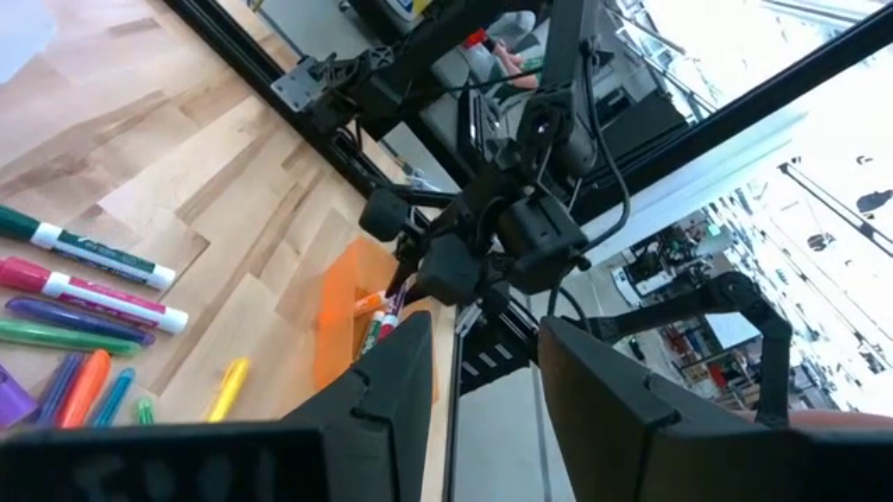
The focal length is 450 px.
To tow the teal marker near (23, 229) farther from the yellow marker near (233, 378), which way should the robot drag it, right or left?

Left

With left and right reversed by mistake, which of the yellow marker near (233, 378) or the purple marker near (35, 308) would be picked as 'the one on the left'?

The yellow marker

